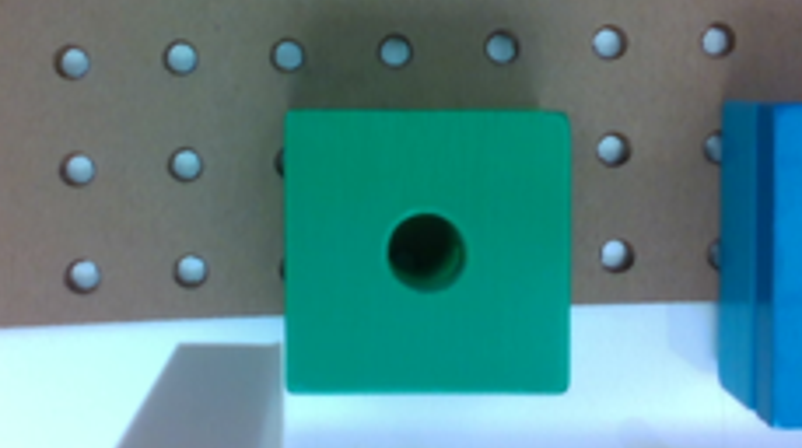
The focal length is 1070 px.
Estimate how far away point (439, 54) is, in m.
0.24
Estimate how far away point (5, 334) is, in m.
0.25
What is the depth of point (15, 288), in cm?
24.5
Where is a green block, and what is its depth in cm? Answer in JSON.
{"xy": [386, 320], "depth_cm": 21.7}
